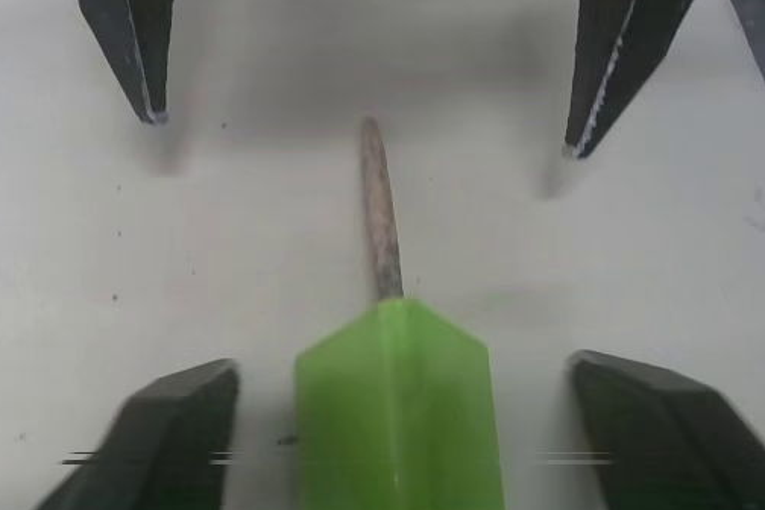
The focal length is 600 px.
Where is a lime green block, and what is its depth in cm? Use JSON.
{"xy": [399, 445], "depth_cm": 7.4}
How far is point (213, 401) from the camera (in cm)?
7.6
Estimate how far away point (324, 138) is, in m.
0.12
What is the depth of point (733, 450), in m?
0.06
